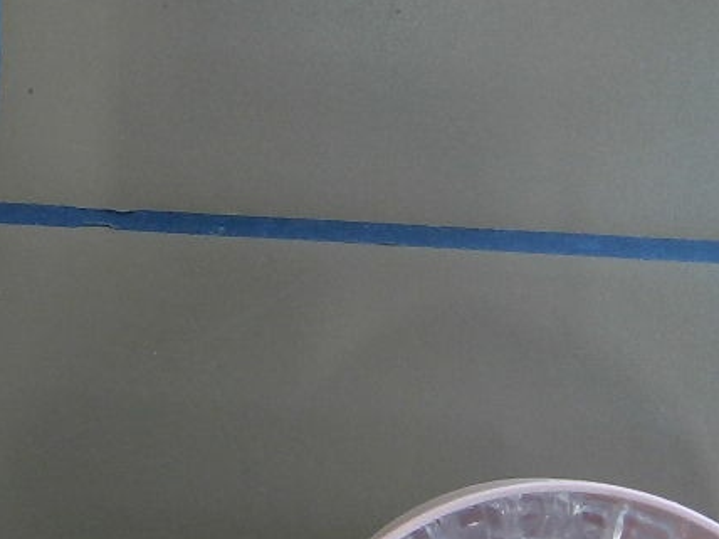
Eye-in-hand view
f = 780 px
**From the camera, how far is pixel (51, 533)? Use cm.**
about 34.7 cm

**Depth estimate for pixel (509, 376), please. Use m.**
about 0.357 m

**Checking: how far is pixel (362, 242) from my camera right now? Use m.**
about 0.356 m

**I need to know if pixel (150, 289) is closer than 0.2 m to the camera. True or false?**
false

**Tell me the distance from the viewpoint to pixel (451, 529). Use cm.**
about 30.1 cm

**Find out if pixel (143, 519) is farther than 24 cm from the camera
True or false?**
true

